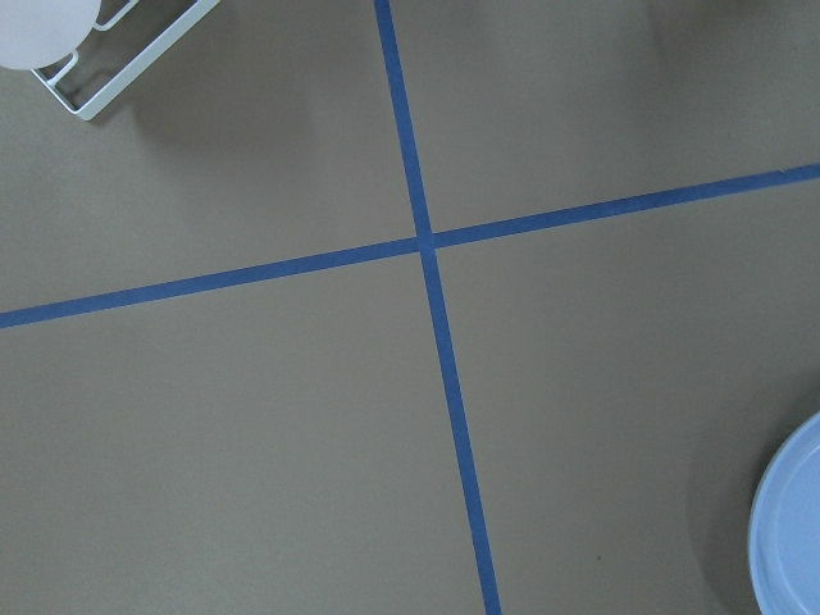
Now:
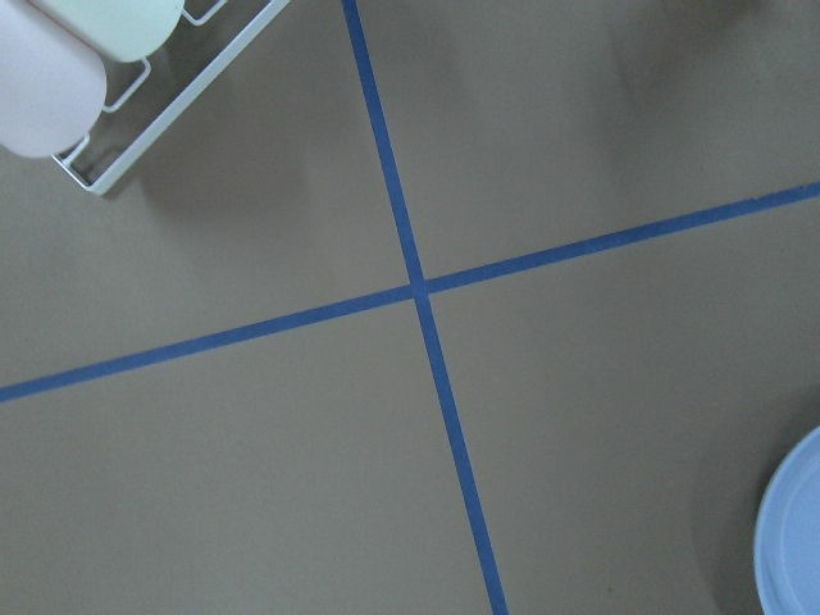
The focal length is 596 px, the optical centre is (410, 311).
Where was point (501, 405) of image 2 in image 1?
[504, 369]
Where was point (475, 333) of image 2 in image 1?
[482, 293]
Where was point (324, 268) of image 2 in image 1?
[326, 214]
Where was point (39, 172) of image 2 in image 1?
[19, 90]
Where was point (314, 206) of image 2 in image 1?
[319, 148]
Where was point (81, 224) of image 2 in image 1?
[65, 151]
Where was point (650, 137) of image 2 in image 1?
[678, 98]
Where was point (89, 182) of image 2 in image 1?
[75, 106]
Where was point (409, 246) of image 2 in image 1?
[418, 197]
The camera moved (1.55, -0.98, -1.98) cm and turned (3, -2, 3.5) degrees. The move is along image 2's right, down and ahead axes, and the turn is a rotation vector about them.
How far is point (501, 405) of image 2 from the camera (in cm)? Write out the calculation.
Same point in image 1: (504, 369)
Lens distortion: small
Without the rotation = (504, 369) rotated by (-3, 2, -3.5) degrees = (530, 395)
Shift in x = 530 - 501 = 29 px
Pixels from centre = 530 - 410 = 120 px
Depth = (focal length * move right - pixels from centre * move ahead) / shift = (596 * 1.55 - 120 * (-1.98)) / 29 = (923.8 - (-237.6)) / 29 = 1161.4 / 29 = 40.0 cm
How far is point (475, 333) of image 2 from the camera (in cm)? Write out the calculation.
Same point in image 1: (482, 293)
Lens distortion: small
Without the rotation = (482, 293) rotated by (-3, 2, -3.5) degrees = (503, 319)
Shift in x = 503 - 475 = 28 px
Pixels from centre = 503 - 410 = 93 px
Depth = (focal length * move right - pixels from centre * move ahead) / shift = (596 * 1.55 - 93 * (-1.98)) / 28 = (923.8 - (-184.14)) / 28 = 1107.94 / 28 = 39.6 cm
